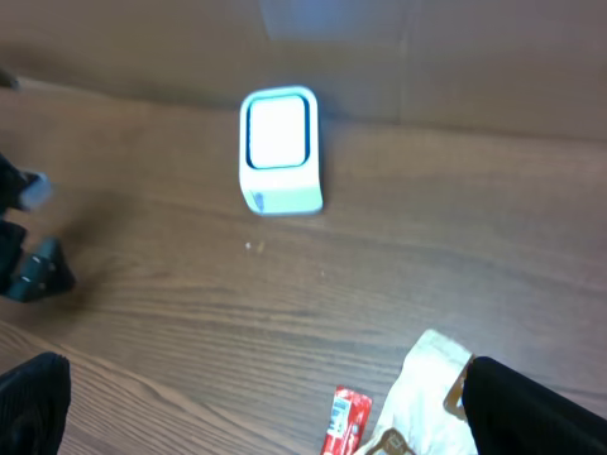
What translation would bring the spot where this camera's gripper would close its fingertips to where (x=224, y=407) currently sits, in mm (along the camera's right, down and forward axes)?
(-72, 148, 316)

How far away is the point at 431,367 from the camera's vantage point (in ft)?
1.236

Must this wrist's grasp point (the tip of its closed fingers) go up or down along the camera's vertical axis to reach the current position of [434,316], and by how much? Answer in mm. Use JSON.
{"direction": "down", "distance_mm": 53}

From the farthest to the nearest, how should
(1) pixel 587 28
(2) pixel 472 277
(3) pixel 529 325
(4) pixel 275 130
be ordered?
(4) pixel 275 130 → (2) pixel 472 277 → (3) pixel 529 325 → (1) pixel 587 28

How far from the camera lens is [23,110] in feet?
2.357

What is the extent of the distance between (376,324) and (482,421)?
0.337 metres

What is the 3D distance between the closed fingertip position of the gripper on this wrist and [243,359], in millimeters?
355

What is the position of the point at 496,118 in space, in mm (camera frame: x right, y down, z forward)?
(208, -119, 462)

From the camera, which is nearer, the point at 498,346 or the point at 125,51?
the point at 498,346

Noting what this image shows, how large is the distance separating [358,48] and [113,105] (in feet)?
1.463

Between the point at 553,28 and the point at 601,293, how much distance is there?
239mm

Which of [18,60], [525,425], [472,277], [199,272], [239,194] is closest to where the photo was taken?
[525,425]

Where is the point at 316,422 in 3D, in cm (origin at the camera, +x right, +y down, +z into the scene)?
(1.2, 18.5, 38.9)

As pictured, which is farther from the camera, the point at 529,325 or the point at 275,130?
the point at 275,130

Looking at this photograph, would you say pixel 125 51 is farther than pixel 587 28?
Yes

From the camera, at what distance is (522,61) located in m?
0.389

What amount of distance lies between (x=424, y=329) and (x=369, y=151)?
8.88 inches

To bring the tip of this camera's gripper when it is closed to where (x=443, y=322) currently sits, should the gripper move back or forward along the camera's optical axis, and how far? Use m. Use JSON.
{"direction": "forward", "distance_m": 0.316}

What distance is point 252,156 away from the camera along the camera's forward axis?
1.506 feet

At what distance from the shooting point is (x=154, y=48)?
1.760ft

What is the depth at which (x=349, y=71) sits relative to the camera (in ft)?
1.529

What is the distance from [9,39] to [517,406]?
0.852 m

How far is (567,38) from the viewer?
0.358m

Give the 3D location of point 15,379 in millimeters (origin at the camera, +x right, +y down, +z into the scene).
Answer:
(-54, 29, 73)

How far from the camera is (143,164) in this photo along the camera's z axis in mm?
589

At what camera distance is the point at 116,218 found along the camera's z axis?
0.552 m

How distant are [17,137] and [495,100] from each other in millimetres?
747
